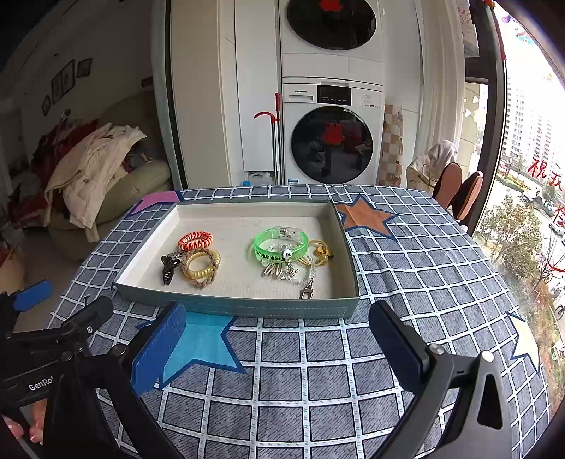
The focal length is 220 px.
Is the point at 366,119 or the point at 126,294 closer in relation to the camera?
the point at 126,294

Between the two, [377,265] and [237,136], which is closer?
[377,265]

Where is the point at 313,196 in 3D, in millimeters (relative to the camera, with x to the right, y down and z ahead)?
(76, -93, 447)

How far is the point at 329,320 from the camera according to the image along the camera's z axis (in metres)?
0.215

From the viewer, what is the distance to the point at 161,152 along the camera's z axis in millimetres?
1083

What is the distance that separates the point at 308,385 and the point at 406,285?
0.175 metres

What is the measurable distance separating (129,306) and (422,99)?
1.736 m

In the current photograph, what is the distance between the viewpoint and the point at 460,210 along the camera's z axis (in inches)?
27.43

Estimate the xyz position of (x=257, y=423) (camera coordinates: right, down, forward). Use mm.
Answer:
(-16, 150, 131)

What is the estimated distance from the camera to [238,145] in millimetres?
1224

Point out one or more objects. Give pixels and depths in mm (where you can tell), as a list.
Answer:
- crystal chain (300,273)
- yellow coil tie (201,263)
- orange coil hair tie (195,239)
- green bangle (280,244)
- shallow grey-green tray (247,306): 207 mm

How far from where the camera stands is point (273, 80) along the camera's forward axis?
0.986m

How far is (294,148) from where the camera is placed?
1196mm

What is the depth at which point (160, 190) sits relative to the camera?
1.023 m

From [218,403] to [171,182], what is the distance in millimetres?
1257

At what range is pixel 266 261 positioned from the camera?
0.909 feet

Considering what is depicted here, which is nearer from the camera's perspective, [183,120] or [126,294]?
[126,294]

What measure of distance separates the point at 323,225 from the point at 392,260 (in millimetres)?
127
